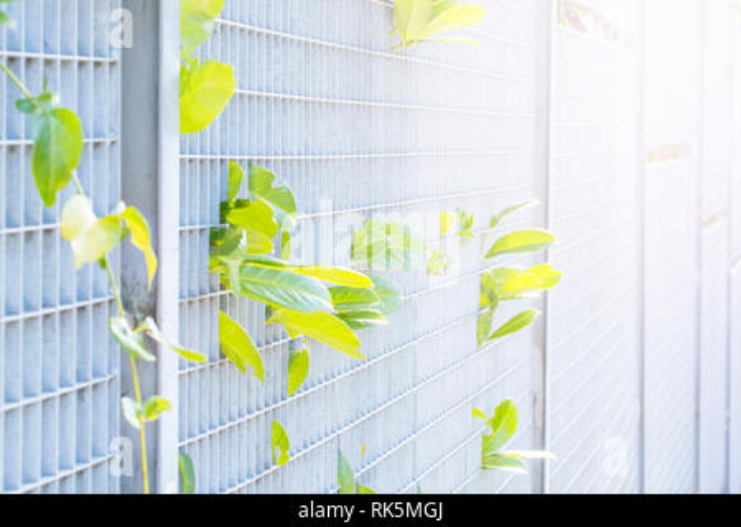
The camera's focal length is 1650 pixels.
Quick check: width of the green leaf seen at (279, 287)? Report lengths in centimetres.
3
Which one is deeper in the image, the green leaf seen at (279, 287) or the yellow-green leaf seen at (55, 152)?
green leaf
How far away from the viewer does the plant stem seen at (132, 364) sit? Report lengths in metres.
1.39
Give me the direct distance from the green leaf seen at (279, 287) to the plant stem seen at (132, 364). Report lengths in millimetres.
209
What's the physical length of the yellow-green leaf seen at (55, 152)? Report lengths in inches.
3
